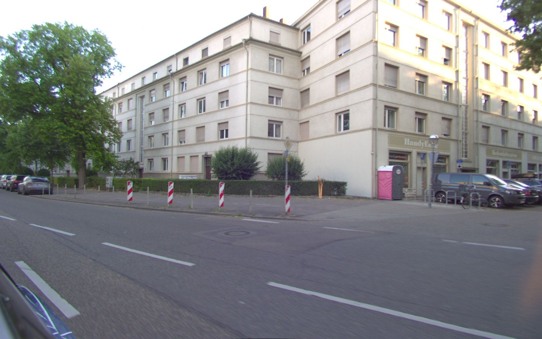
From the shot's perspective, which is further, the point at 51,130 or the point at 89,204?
the point at 51,130

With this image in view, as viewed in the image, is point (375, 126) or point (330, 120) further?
point (330, 120)

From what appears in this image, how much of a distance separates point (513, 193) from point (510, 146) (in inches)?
732

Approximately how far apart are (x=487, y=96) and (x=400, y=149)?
575 inches

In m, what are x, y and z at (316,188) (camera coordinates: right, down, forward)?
(3.24, 1.23, 18.37)

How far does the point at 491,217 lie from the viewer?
10.1 metres

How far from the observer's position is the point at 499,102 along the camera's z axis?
28431mm

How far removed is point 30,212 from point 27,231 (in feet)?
19.3

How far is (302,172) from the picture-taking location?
66.0 feet

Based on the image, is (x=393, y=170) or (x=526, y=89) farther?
(x=526, y=89)

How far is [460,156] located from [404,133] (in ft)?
22.1

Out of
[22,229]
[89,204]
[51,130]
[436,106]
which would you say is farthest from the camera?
[51,130]

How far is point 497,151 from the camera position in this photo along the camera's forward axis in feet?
91.3

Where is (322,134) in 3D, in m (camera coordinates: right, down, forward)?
(4.79, -2.81, 24.19)

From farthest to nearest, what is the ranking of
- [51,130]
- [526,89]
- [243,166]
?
[526,89], [51,130], [243,166]

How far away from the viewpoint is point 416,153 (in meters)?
21.8

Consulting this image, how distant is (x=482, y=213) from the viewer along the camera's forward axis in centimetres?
1182

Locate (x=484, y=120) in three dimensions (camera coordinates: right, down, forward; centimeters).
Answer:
(2080, -448, 2689)

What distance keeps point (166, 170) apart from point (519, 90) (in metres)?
41.5

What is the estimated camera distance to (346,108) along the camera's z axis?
71.8ft

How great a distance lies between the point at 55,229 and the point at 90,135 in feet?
79.2

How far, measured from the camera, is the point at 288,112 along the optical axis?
27.1m

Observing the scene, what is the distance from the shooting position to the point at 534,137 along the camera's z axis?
3204cm
